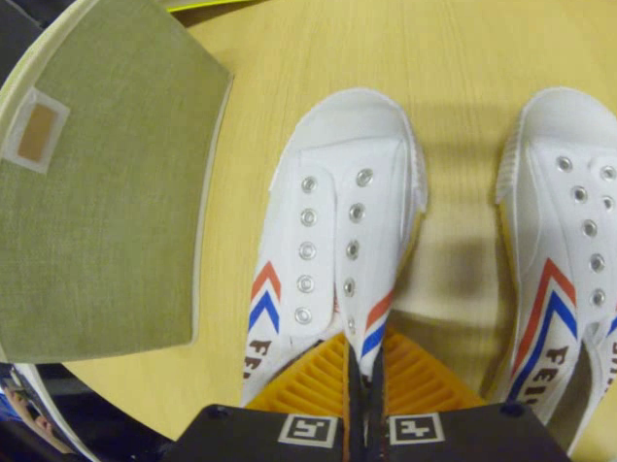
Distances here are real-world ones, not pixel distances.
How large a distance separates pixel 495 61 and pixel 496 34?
3.9 cm

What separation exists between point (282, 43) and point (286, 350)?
0.28 meters

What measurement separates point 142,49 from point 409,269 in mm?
226

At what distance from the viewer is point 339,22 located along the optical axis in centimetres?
22.1

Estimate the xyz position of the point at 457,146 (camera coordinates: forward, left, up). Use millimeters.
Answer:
(172, -91, 60)

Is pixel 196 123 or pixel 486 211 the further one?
pixel 196 123

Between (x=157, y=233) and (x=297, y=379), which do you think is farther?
(x=157, y=233)

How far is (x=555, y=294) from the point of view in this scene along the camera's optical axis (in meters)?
0.10

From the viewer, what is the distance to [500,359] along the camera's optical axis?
141 mm

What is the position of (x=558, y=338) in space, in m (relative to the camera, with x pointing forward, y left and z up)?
(0.095, -0.103, -0.058)

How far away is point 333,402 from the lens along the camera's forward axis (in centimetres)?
9.0

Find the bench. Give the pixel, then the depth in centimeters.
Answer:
(474, 31), 17.4 centimeters

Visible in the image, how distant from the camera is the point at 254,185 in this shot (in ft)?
0.72

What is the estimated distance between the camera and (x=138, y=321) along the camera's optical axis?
6.63 inches

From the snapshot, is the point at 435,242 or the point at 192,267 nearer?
the point at 435,242

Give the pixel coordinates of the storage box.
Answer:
[100, 206]

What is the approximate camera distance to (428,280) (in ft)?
0.55

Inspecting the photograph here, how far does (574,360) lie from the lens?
0.288 feet

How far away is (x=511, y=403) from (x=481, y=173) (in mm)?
151
